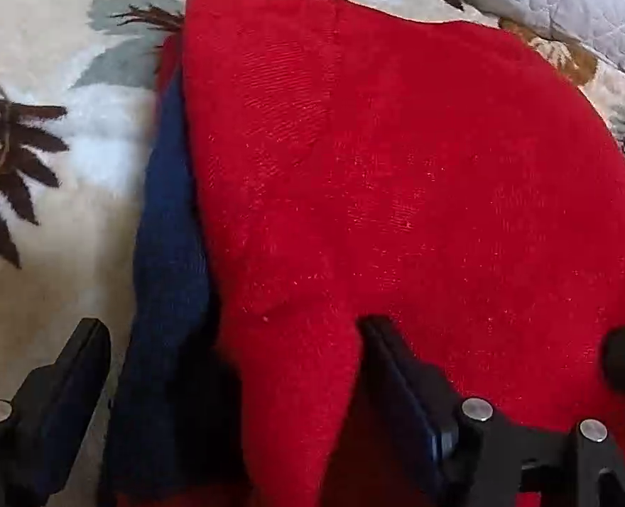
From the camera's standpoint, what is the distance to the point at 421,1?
315mm

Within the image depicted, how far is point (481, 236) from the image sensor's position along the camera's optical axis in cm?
12.8

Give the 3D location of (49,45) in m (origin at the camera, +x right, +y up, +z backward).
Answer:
(-0.126, 0.102, -0.168)

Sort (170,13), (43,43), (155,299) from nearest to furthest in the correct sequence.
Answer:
(155,299)
(43,43)
(170,13)

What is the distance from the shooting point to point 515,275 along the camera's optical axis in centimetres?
12.5

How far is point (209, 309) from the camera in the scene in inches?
3.97

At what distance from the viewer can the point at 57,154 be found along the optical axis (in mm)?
142

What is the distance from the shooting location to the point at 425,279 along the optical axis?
118 mm

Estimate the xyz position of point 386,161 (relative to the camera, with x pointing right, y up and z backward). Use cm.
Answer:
(2.2, 2.7, -12.8)

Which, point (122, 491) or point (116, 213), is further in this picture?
point (116, 213)

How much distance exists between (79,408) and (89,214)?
78 millimetres

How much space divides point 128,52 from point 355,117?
0.123 m

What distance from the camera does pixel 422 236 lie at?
123 millimetres

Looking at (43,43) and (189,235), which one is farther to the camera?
(43,43)

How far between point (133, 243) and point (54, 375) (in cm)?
6.7

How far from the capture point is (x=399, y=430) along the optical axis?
3.42 inches

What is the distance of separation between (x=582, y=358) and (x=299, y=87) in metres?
0.125

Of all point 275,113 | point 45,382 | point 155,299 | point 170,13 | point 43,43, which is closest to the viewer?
point 45,382

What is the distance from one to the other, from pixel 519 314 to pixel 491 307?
10 millimetres

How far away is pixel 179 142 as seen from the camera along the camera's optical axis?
119 mm

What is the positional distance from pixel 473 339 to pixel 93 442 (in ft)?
0.356

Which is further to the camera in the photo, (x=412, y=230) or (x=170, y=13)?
(x=170, y=13)

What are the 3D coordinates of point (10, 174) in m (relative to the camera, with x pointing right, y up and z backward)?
(-0.110, 0.027, -0.130)
